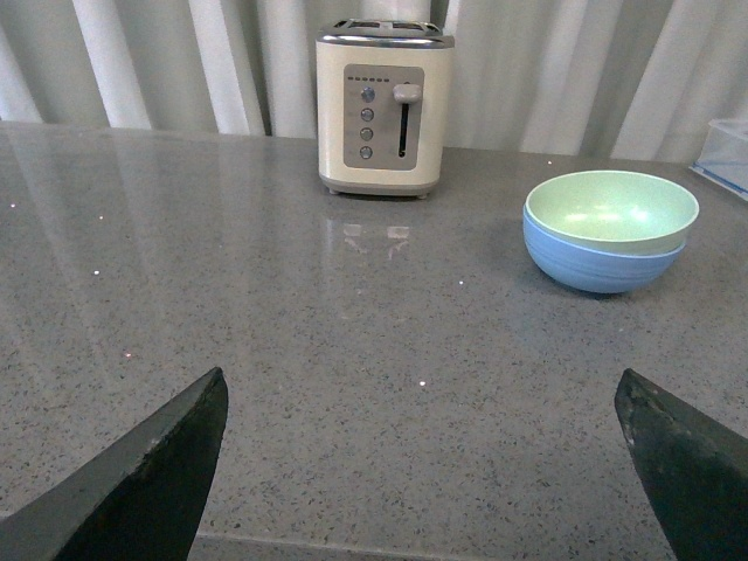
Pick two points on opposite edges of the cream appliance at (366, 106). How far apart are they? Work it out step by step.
Actual span ≈ 14.4 cm
Endpoints: (318, 105), (446, 109)
Apparent span = √((446 - 318)² + (109 - 105)²) = 128 px
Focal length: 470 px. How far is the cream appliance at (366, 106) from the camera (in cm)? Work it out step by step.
Depth = focal length × actual span / apparent span = 470 × 14.4 / 128 = 52.9 cm
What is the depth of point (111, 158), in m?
0.687
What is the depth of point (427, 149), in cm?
53.8
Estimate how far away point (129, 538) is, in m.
0.067
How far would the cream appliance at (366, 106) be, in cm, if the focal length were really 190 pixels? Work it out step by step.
Depth = focal length × actual span / apparent span = 190 × 14.4 / 128 = 21.4 cm
